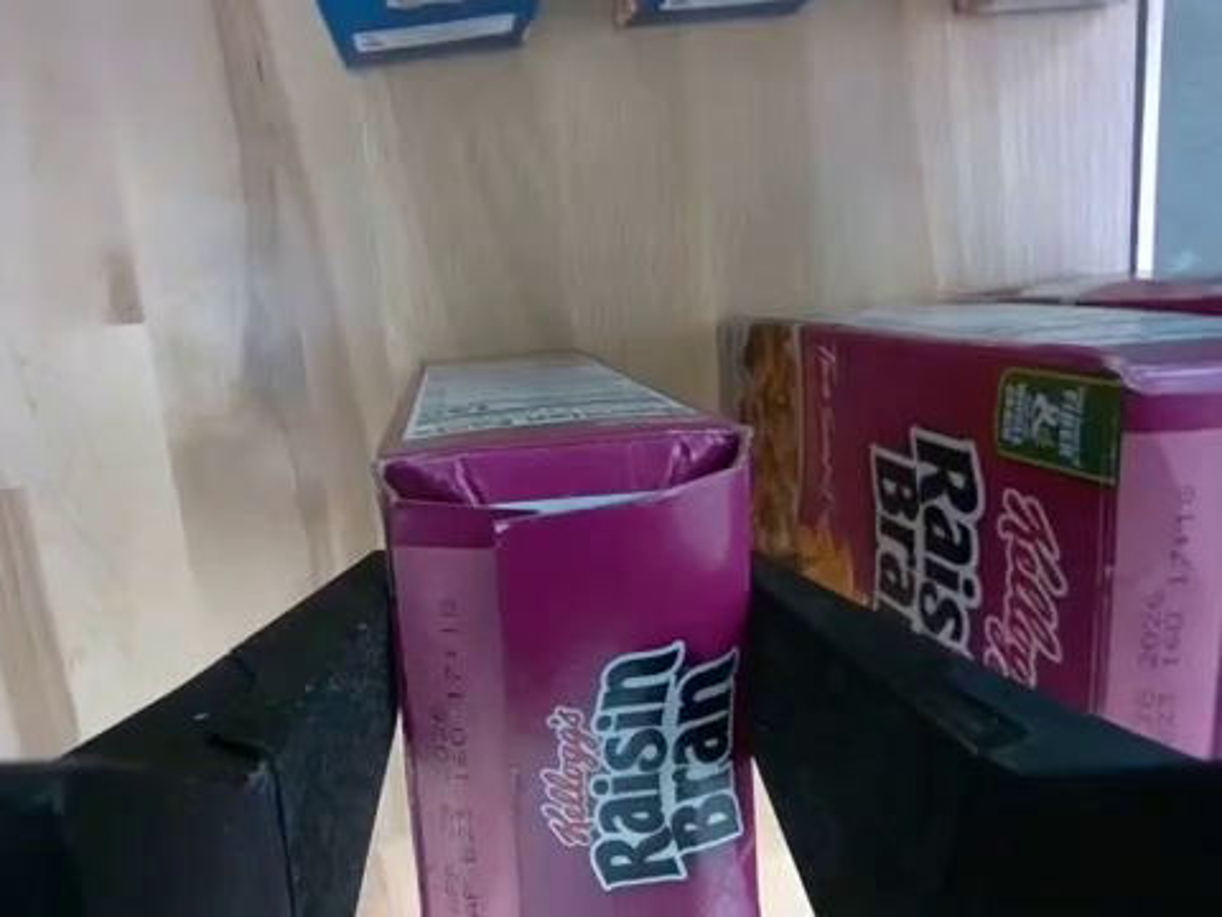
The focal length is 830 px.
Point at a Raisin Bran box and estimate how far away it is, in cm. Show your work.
Pixel: (571, 635)
Edges: (401, 639), (744, 633)
Size in pixels = √((744 - 401)² + (639 - 633)²) = 343 px
True size ≈ 3.8 cm
Distance from the camera = focal length · true size / size in pixels = 830 · 3.8 / 343 = 9.2 cm
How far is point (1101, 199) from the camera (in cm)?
21.2
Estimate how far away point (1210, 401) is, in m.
0.09
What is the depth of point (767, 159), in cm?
20.3
